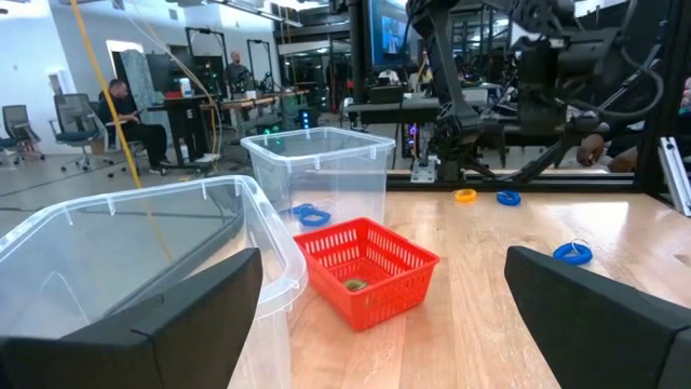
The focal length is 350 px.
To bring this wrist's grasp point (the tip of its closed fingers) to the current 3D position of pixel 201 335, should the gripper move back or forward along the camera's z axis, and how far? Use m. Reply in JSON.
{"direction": "back", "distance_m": 0.036}

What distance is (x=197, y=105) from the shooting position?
136.00 inches

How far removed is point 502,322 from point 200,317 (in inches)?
13.37

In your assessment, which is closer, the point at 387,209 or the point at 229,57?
the point at 387,209

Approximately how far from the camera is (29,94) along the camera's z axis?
3870mm

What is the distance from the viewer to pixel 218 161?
11.677 ft

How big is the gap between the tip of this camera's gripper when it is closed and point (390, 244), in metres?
0.309

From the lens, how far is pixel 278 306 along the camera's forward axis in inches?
7.31

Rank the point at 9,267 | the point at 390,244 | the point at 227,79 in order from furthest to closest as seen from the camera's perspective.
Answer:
1. the point at 227,79
2. the point at 390,244
3. the point at 9,267

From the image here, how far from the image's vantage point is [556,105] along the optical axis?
524 millimetres

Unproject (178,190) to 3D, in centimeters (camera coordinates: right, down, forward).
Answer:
(-17.1, -0.8, 35.0)

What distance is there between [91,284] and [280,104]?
3950 millimetres

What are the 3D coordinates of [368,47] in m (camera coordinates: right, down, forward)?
(0.061, -0.456, 1.049)

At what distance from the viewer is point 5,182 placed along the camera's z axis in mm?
3589

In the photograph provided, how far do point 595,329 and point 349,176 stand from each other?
41.5cm

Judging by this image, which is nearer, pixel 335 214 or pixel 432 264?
pixel 432 264

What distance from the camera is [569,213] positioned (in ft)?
1.905

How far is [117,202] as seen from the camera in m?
0.329

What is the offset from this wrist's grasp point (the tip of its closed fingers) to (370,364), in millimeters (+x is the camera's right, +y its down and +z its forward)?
(9, 125, 194)

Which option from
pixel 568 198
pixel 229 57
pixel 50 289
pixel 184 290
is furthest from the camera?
pixel 229 57

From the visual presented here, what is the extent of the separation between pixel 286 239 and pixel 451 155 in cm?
56.1

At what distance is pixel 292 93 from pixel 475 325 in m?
4.044

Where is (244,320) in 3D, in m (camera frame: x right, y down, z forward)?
(-0.028, 0.033, 0.094)

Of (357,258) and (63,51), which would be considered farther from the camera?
(63,51)

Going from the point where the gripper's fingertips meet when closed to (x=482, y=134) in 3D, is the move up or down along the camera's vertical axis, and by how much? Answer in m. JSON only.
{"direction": "up", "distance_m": 0.135}

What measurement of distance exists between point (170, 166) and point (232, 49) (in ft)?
5.984

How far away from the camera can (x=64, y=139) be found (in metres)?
3.671
